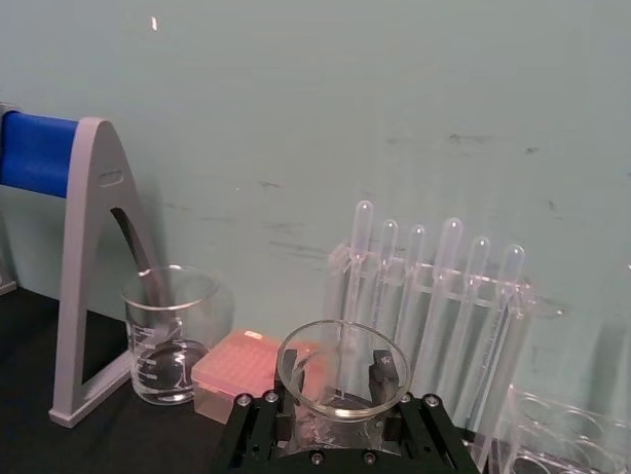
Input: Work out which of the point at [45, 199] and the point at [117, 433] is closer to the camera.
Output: the point at [117, 433]
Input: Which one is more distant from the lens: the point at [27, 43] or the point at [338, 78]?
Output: the point at [27, 43]
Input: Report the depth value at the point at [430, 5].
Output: around 305mm
